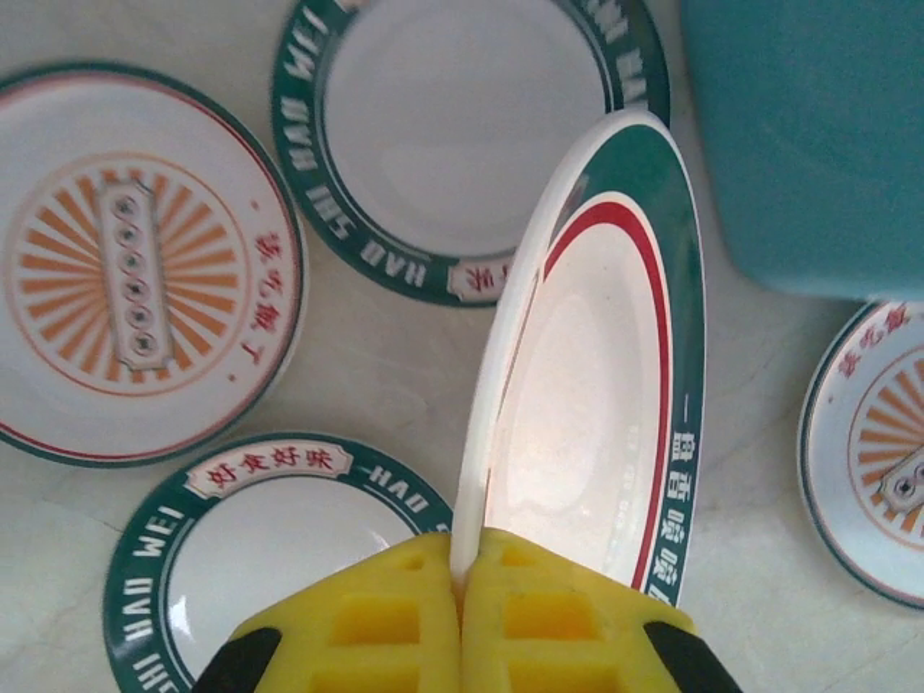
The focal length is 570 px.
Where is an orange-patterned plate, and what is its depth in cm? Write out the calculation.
Position in the image: (861, 432)
Opposite edges: (861, 311), (861, 581)
Span in the image = 581 - 311 = 270 px
True span ≈ 14.3 cm
Depth = focal length × true span / span in the image = 570 × 14.3 / 270 = 30.2 cm
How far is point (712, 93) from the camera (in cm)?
26.1
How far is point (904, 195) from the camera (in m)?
0.190
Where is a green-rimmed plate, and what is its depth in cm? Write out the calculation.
Position in the image: (275, 513)
Opposite edges: (104, 629), (386, 455)
Span in the image = √((386 - 104)² + (629 - 455)²) = 331 px
True span ≈ 15.7 cm
Depth = focal length × true span / span in the image = 570 × 15.7 / 331 = 27.0 cm
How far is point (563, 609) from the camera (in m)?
0.070
